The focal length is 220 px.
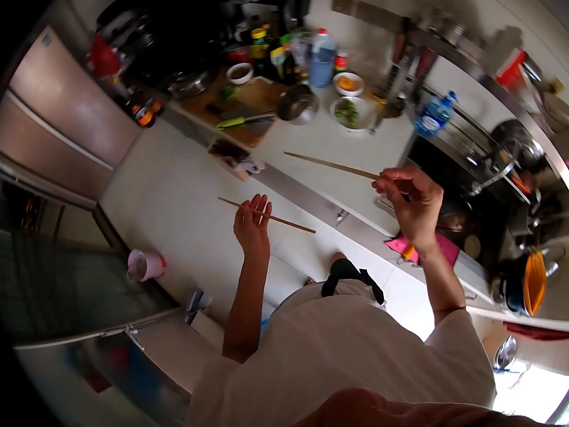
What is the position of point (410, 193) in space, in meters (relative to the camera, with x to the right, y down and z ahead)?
(0.187, -0.029, 0.287)

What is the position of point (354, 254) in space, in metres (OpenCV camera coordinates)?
(0.476, 0.284, 1.434)

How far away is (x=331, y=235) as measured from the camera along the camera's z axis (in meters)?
1.454

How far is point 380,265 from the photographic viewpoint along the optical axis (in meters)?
1.409

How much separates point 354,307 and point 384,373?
0.634 feet

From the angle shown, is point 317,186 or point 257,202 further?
point 317,186

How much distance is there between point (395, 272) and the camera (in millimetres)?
1367

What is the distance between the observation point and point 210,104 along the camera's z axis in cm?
84.1

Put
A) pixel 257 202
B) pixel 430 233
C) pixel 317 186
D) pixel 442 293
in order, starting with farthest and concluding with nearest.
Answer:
1. pixel 317 186
2. pixel 257 202
3. pixel 442 293
4. pixel 430 233

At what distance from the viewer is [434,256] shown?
10.70 inches

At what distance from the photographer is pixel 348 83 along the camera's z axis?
2.572ft

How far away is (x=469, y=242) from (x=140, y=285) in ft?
7.281

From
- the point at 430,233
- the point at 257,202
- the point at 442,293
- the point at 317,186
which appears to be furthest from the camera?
the point at 317,186

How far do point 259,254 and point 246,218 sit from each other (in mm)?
84

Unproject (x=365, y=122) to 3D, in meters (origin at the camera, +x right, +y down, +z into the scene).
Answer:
(0.309, -0.358, 0.760)

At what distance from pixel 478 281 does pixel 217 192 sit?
2141 mm

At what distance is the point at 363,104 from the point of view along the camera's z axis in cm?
77.8

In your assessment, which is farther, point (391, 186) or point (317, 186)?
point (317, 186)

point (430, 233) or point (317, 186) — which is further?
point (317, 186)

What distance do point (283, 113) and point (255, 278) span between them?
2.069ft

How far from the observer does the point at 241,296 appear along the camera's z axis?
422mm

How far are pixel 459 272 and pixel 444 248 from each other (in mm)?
132

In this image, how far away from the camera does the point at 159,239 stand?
1.639 meters
